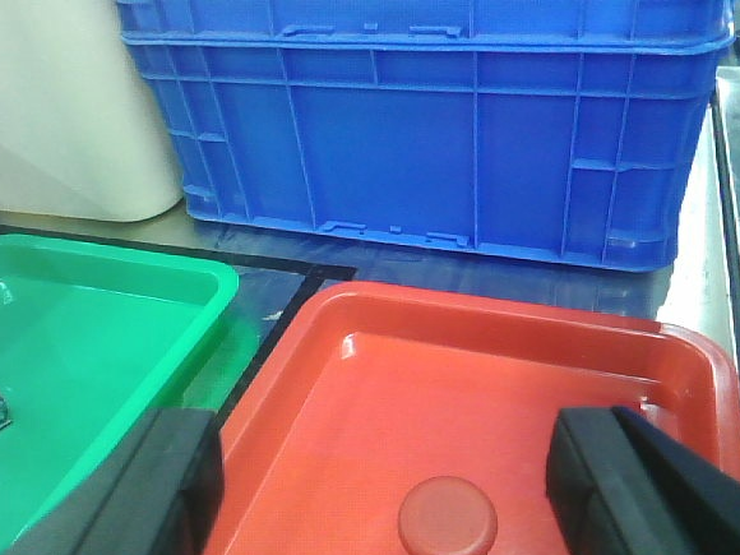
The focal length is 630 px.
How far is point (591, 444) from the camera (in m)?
0.10
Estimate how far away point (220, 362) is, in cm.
43.1
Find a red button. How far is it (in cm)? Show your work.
Position in the image: (448, 522)
Opposite edges: (403, 503), (491, 547)
Span in pixels = √((491 - 403)² + (547 - 503)²) = 98 px
True span ≈ 3.6 cm
Distance = focal length × true span / span in pixels = 630 × 3.6 / 98 = 23.1 cm
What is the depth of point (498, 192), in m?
0.46
